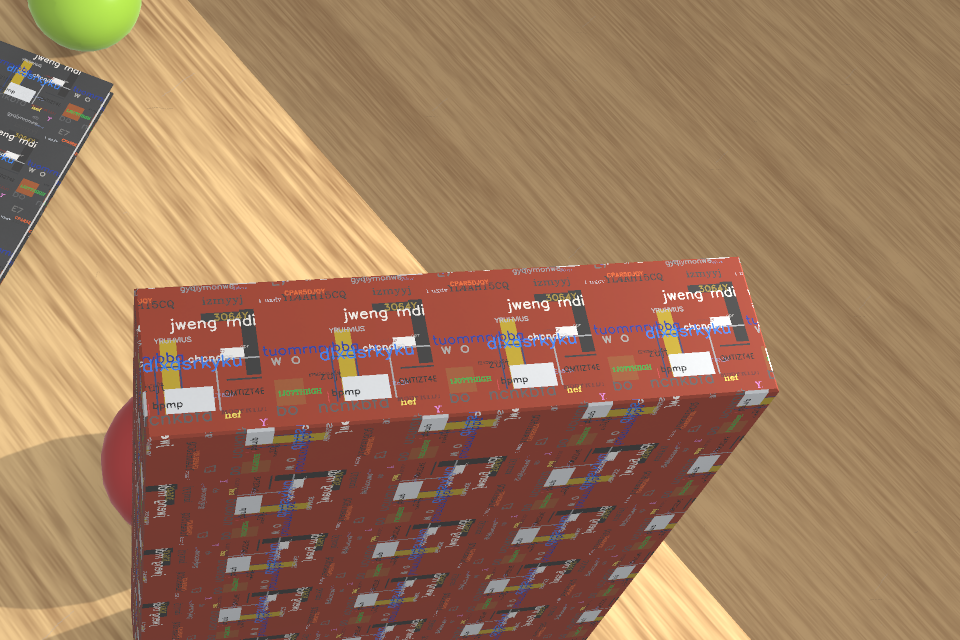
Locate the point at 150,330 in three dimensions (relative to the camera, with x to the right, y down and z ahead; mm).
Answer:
(-98, 3, 463)

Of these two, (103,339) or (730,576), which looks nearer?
(103,339)

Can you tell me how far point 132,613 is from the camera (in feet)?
2.261

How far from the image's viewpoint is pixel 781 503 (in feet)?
6.168

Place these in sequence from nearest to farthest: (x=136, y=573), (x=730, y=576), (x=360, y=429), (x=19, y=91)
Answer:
1. (x=360, y=429)
2. (x=136, y=573)
3. (x=19, y=91)
4. (x=730, y=576)

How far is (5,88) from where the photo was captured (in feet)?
2.708

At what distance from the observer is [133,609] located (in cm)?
67.1

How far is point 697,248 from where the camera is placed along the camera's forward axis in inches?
80.60

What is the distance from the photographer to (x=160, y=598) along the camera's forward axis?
560mm

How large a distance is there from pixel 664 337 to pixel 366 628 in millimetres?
209

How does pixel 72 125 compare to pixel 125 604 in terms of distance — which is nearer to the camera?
pixel 125 604

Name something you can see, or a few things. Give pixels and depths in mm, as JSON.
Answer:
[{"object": "box", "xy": [428, 446], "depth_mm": 485}]

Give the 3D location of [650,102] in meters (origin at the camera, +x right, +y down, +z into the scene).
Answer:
(0.236, -0.301, 2.157)

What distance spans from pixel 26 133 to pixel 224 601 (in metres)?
0.344

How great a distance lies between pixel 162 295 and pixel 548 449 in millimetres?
132

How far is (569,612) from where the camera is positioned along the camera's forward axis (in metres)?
0.663

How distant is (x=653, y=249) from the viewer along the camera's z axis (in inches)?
80.02

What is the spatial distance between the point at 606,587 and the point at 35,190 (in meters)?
0.366
